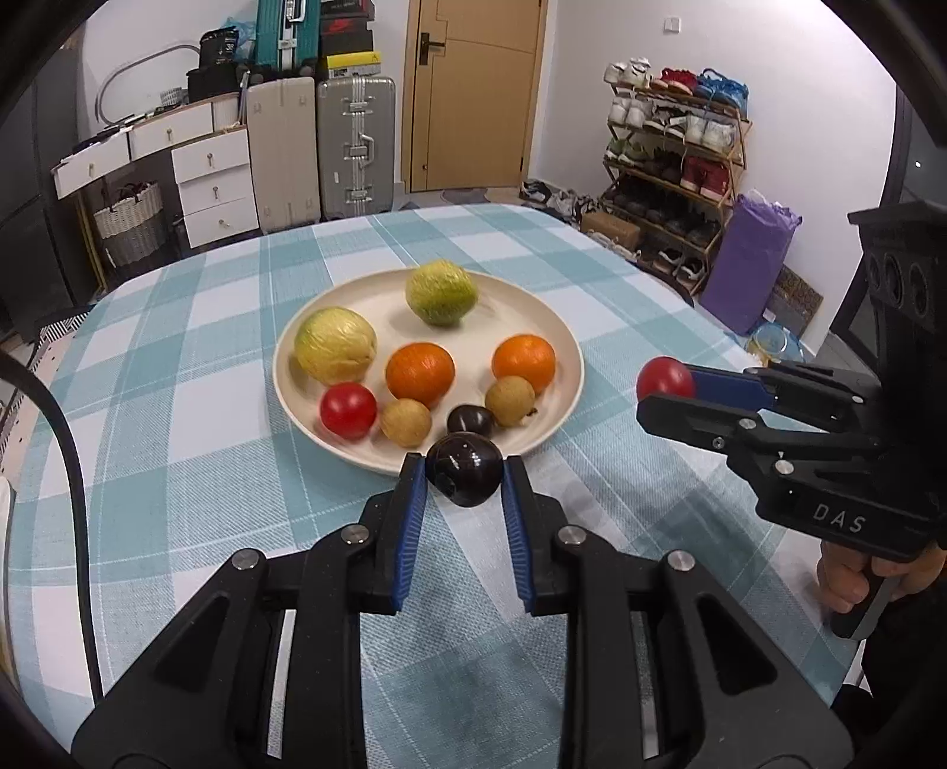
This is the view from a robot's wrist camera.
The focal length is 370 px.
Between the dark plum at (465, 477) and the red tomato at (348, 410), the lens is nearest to the dark plum.
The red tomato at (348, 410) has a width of 3 centimetres.
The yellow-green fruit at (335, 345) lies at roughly 20 centimetres from the camera.
